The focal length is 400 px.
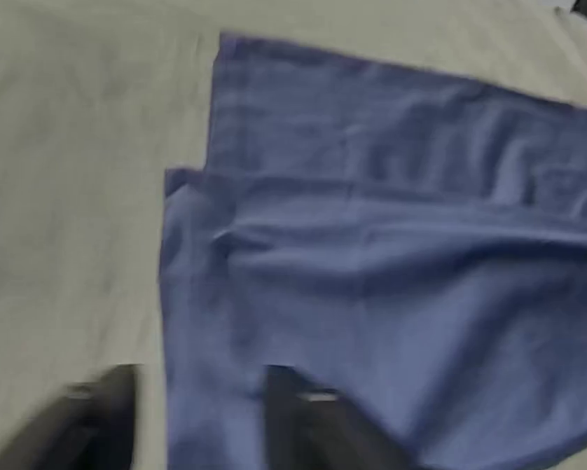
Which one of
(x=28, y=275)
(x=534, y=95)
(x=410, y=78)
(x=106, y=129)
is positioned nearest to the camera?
(x=28, y=275)

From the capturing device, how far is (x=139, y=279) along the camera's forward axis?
6.56 inches

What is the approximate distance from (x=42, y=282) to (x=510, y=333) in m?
0.229

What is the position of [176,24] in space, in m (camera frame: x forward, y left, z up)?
(0.304, 0.095, 0.184)

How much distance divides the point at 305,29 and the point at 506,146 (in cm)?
20.6

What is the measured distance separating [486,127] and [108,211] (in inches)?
11.29

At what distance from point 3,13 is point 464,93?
17.51 inches

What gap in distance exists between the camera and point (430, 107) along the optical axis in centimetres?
29.3

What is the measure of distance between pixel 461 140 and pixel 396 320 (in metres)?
0.163

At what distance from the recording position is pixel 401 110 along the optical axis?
27.9 cm

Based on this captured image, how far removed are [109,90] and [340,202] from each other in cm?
16.9

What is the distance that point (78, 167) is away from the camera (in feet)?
0.631

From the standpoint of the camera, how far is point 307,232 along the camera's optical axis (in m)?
0.193

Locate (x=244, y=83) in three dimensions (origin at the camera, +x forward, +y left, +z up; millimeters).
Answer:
(262, 31, 105)

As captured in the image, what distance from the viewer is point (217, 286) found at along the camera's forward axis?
6.72 inches

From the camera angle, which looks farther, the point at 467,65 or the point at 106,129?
the point at 467,65

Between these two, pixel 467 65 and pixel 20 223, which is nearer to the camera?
pixel 20 223

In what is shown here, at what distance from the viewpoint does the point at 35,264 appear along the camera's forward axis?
15.6 cm

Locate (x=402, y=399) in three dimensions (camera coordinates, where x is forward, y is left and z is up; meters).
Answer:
(0.157, -0.048, -0.068)

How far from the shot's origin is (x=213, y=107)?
0.798 feet

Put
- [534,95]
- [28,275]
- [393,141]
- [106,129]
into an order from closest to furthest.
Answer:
[28,275] → [106,129] → [393,141] → [534,95]

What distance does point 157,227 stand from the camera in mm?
184

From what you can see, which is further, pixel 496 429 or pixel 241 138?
pixel 241 138
